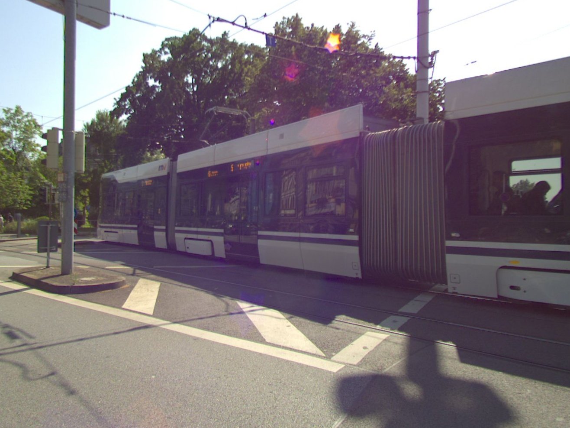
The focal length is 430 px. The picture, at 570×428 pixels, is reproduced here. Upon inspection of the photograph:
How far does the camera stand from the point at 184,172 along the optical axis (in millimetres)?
14835

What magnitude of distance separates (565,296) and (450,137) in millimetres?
2787

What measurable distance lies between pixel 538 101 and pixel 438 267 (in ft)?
9.47

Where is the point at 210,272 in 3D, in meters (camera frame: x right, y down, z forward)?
(-2.05, 1.56, 11.74)

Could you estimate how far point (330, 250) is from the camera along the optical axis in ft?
30.8

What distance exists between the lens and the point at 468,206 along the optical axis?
7.30 m

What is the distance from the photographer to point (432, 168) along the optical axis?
7694 mm

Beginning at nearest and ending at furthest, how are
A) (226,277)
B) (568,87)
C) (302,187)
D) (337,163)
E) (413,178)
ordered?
1. (568,87)
2. (413,178)
3. (337,163)
4. (226,277)
5. (302,187)

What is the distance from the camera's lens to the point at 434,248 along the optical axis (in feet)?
25.3

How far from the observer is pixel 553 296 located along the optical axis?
6.50m

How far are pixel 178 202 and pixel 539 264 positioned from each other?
11.7 m

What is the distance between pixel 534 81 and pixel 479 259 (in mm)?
2694

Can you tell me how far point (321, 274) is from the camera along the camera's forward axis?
9592 mm

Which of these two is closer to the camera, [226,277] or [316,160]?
[316,160]

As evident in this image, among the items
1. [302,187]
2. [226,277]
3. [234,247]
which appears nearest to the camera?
[226,277]

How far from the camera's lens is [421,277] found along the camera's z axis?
8.03 metres

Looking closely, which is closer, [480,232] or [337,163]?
[480,232]

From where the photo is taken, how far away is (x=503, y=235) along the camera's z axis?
6.84 m

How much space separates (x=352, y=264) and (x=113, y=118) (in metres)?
36.4

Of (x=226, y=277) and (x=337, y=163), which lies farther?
(x=226, y=277)

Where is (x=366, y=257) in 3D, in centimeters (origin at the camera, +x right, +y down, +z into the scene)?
(155, 81, 860)

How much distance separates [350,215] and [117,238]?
570 inches

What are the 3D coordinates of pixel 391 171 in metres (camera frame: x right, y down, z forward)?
(1.96, -0.78, 8.37)
